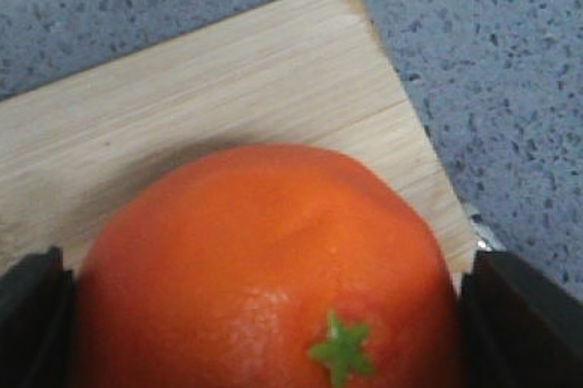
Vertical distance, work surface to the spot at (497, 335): 8 cm.
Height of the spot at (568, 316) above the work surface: 9 cm.
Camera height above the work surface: 17 cm.
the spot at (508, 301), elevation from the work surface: 8 cm.
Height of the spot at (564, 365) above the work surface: 10 cm.
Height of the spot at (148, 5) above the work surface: 0 cm.
